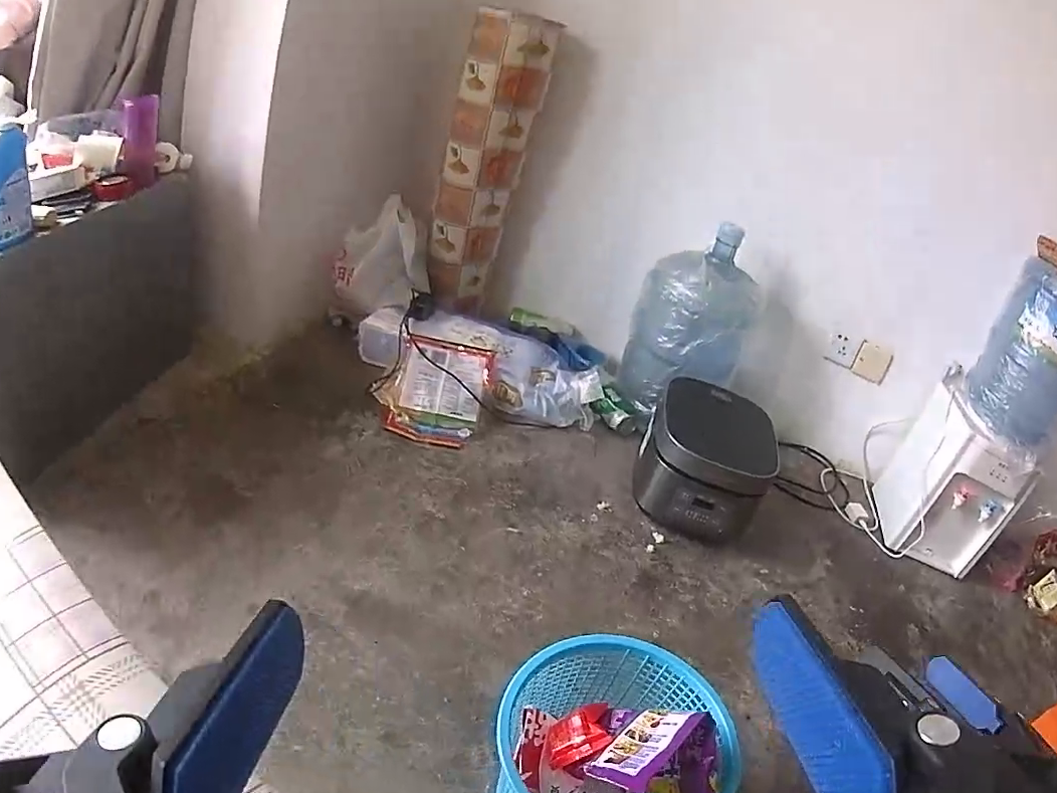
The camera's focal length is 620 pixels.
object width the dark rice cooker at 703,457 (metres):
0.248
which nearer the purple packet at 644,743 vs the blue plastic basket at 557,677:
purple packet
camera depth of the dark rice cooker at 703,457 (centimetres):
102.1
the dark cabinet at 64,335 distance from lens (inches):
31.6
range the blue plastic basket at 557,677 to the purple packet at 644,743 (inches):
5.5
